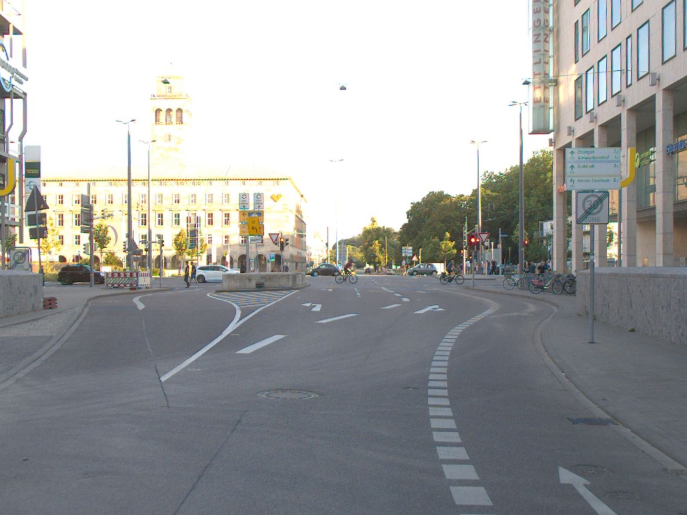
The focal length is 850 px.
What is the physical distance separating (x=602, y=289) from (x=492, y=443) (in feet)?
44.7

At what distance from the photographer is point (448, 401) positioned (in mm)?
10056

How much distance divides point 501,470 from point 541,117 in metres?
54.8

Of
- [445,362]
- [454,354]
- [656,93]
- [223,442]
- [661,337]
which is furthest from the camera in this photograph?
[656,93]

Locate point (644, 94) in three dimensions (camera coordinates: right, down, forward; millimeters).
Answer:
(14774, -7616, 41757)

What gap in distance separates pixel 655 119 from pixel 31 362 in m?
41.4

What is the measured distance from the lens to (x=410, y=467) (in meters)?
6.70

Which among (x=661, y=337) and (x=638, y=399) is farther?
(x=661, y=337)

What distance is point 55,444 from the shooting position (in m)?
7.67

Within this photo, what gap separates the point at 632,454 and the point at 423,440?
1.82 metres

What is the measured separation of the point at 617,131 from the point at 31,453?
4933 centimetres

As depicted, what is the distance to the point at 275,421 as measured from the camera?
8.62m

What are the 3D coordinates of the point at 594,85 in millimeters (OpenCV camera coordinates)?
(14876, -9702, 50343)

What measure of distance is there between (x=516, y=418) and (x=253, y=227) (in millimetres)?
35758

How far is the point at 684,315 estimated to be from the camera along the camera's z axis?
50.2 feet

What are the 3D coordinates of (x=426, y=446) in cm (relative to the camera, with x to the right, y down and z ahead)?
(73, 159, 748)

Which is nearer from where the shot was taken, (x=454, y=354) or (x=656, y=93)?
(x=454, y=354)

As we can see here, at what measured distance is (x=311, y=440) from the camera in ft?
25.4

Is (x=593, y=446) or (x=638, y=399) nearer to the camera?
(x=593, y=446)

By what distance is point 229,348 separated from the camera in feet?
50.1

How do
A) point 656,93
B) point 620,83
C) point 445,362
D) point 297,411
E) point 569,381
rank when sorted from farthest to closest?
point 620,83
point 656,93
point 445,362
point 569,381
point 297,411

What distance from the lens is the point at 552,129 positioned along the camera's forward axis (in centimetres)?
6024

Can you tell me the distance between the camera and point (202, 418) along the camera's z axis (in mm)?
8773
